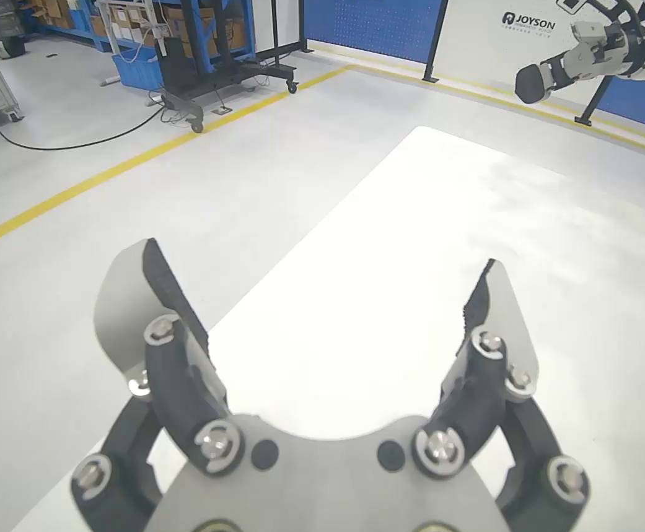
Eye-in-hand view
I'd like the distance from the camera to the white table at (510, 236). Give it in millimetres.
488 millimetres
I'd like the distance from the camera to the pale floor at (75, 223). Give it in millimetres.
1310 millimetres
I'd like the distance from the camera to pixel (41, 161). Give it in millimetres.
1631 millimetres
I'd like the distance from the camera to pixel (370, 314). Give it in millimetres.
374 millimetres
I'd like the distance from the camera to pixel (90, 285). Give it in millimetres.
1105 millimetres
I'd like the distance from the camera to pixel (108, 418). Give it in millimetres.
815 millimetres
